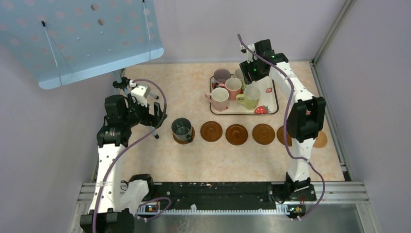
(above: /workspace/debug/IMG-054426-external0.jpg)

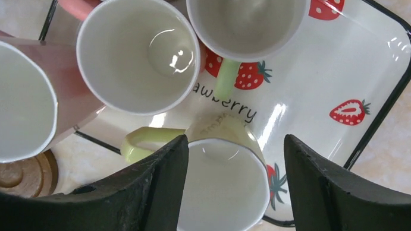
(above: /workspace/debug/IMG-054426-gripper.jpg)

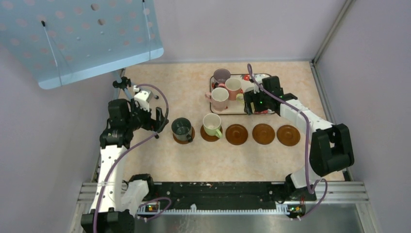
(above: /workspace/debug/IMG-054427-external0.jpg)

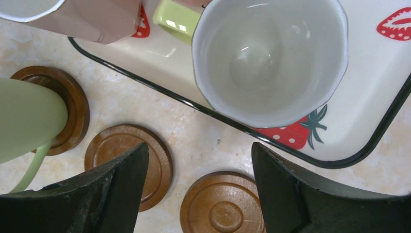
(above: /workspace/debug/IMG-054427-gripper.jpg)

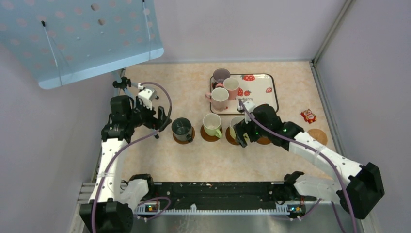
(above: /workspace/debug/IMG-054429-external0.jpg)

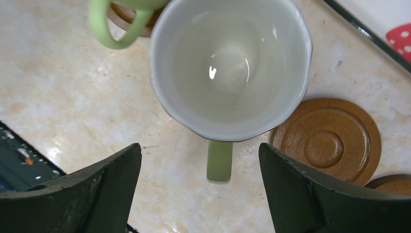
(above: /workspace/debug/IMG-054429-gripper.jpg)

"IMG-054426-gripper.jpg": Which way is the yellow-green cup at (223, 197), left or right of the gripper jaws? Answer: left
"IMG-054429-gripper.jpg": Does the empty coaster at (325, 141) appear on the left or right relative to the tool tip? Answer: right
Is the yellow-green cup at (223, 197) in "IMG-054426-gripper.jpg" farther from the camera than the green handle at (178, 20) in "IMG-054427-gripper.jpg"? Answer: yes
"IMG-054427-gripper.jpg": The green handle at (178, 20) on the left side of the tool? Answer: yes
